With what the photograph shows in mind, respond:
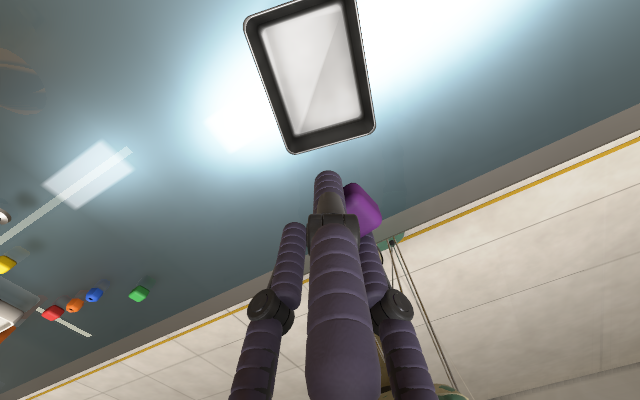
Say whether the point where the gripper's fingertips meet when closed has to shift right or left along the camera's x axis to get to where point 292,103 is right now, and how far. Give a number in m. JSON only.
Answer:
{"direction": "left", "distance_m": 0.037}

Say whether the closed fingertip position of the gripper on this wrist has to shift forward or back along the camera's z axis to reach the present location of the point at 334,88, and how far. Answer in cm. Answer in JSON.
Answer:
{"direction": "forward", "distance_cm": 16.4}

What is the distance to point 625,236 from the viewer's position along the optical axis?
1562 mm

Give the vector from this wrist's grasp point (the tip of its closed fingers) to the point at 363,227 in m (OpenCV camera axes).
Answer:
(0.017, -0.002, -0.008)

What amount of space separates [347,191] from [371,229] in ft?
0.073

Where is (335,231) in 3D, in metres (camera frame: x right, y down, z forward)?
(0.004, 0.009, 0.071)

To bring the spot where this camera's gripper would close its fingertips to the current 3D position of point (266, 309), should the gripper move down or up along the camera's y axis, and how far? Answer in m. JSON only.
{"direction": "down", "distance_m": 0.027}

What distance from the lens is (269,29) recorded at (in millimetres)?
263

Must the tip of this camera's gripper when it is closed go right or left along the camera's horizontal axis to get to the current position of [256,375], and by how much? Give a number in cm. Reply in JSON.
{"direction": "left", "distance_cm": 2.5}

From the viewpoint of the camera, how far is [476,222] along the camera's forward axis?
4.830 feet

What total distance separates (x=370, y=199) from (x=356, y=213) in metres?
0.013

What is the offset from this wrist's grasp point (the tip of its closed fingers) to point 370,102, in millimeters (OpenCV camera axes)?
(47, -113, 124)

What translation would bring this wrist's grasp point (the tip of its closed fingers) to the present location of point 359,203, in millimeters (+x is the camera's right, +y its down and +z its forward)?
(14, -13, -14)

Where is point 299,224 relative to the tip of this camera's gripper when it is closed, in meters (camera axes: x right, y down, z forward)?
(-0.015, -0.001, 0.010)

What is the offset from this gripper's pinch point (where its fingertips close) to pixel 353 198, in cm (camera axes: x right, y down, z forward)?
(1.1, -1.6, -1.4)

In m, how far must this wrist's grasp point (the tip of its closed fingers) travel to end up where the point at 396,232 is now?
0.339

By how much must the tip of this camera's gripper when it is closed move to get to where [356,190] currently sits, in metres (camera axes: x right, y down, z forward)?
(0.013, -0.019, -0.011)

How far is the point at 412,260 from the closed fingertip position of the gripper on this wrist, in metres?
1.639

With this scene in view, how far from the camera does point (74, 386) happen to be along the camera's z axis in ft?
7.620
